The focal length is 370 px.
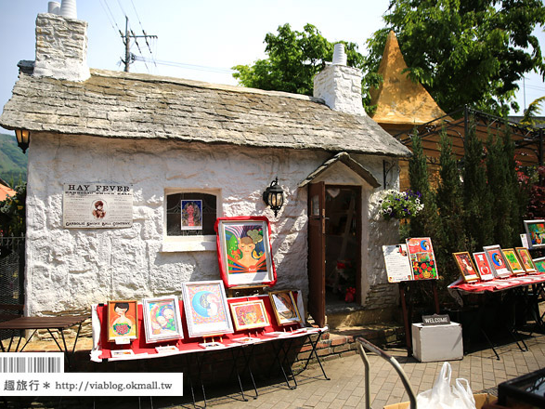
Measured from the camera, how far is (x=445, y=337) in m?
5.41

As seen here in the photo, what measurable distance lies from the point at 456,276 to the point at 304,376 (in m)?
3.32

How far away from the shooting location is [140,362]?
14.8 ft

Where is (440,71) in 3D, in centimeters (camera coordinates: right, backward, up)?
(702, -1548, 556)

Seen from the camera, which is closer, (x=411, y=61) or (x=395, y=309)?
(x=395, y=309)

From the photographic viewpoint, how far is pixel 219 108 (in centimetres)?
634

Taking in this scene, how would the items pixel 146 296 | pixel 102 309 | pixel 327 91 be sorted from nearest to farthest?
pixel 102 309 → pixel 146 296 → pixel 327 91

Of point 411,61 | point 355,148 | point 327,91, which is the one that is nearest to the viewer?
point 355,148

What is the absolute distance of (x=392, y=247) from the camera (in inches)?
224

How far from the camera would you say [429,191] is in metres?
6.53

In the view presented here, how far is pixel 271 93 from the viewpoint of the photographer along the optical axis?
7.52 metres

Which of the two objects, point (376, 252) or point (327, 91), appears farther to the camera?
point (327, 91)

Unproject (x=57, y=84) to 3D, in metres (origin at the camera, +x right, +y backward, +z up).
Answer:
(-3.31, -5.70, 1.85)

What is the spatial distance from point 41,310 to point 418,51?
16250 millimetres

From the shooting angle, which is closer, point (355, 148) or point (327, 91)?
point (355, 148)

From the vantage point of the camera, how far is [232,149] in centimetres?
583

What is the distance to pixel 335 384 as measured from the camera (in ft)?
15.7

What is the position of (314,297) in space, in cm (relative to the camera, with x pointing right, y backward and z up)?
(65, -581, -146)

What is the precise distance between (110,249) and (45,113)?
6.64 ft

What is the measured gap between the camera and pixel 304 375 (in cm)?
513

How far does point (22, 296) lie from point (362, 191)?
5501 mm

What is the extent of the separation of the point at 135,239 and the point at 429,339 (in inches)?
176

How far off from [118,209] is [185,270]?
131 cm
